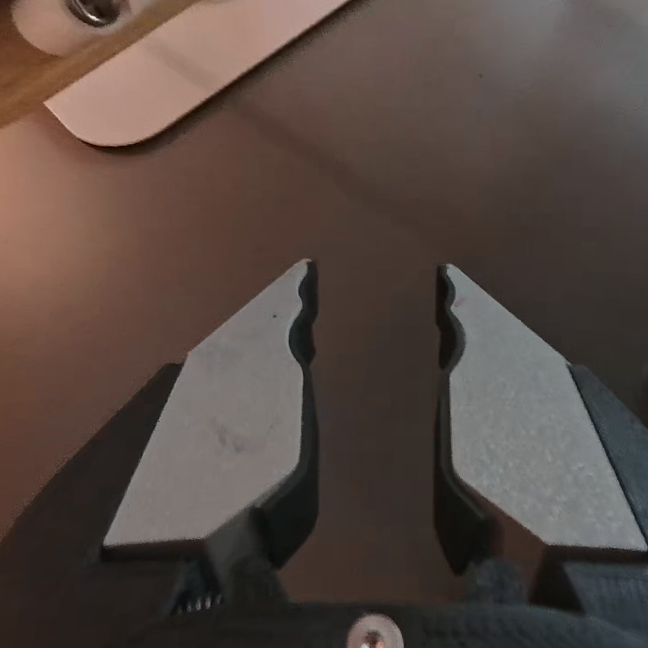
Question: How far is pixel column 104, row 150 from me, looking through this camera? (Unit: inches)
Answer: around 8.7 inches

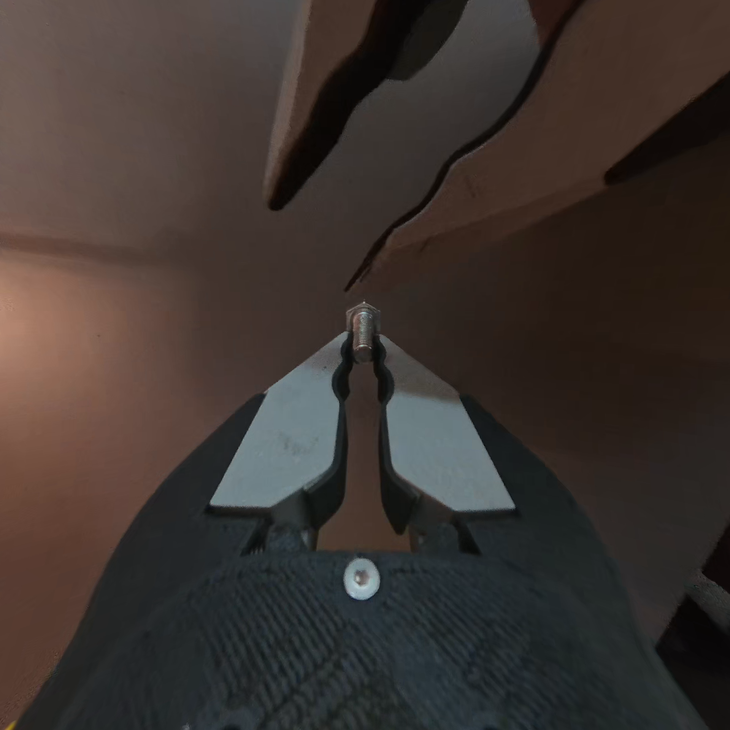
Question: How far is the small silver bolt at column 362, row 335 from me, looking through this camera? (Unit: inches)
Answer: around 4.8 inches

